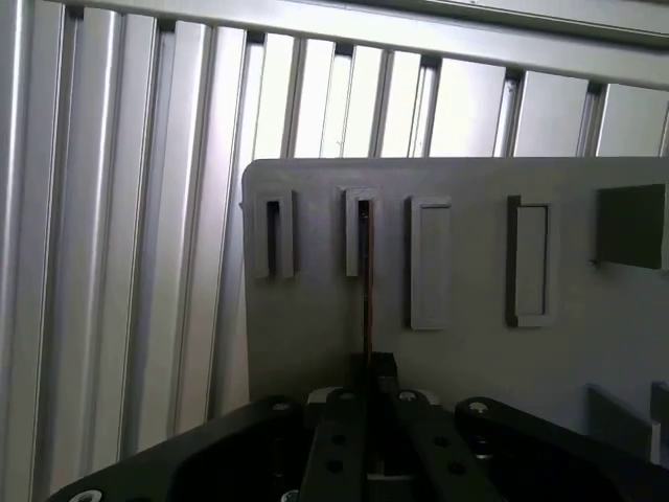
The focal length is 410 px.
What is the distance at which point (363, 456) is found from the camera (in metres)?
0.085

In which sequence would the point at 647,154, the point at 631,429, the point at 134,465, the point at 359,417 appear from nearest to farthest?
the point at 134,465 → the point at 359,417 → the point at 631,429 → the point at 647,154

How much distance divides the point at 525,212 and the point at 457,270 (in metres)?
0.038

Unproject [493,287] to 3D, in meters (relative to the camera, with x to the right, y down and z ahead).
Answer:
(0.072, 0.014, 0.187)

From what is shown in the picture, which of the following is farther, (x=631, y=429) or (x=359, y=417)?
(x=631, y=429)

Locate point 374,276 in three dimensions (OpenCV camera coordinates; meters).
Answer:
(0.017, 0.009, 0.183)

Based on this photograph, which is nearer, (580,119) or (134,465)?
(134,465)

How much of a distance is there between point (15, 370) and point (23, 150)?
10.2 centimetres

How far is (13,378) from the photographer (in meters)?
0.192

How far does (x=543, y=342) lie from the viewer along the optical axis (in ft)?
0.626

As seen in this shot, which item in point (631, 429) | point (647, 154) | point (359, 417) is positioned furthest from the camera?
point (647, 154)

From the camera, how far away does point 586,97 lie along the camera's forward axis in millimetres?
191

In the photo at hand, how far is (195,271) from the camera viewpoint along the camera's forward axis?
191mm

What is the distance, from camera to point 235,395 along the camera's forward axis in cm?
19.4

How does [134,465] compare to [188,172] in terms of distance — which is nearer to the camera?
[134,465]

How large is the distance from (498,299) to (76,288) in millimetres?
194

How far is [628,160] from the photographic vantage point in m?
0.187

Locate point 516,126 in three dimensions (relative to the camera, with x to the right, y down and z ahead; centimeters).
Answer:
(8.4, -6.0, 18.9)

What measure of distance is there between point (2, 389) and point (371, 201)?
0.193 m

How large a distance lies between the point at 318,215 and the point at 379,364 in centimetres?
6.8

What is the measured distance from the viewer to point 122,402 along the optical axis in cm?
19.5

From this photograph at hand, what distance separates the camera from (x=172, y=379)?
0.638 feet

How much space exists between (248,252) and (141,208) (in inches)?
2.12
